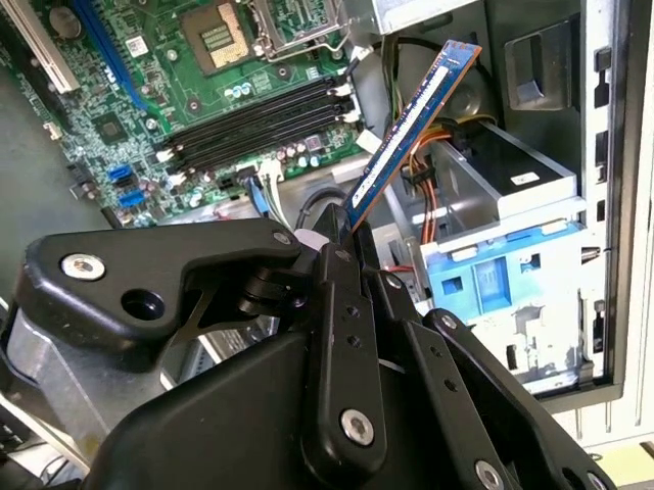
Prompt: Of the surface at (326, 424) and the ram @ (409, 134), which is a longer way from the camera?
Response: That would be the ram @ (409, 134).

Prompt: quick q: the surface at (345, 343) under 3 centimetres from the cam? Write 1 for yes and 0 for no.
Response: 0

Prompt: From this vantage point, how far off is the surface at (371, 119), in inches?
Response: It's roughly 13.1 inches from the lens.

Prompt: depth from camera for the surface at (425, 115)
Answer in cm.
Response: Estimated at 13.5 centimetres.

